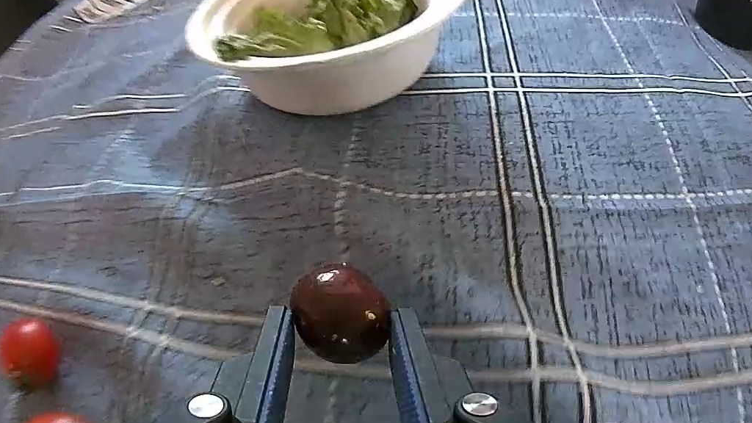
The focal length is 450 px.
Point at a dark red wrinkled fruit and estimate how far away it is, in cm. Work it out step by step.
Location: (340, 309)
Endpoints: (314, 269), (366, 358)
Size in pixels = √((366 - 314)² + (358 - 269)²) = 103 px
Actual size ≈ 3.0 cm
Depth = focal length × actual size / size in pixels = 450 × 3.0 / 103 = 13.1 cm
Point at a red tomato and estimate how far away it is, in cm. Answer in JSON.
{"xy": [26, 349], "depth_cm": 15.2}
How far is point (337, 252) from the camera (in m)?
0.175
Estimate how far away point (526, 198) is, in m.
0.176
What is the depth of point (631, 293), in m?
0.139
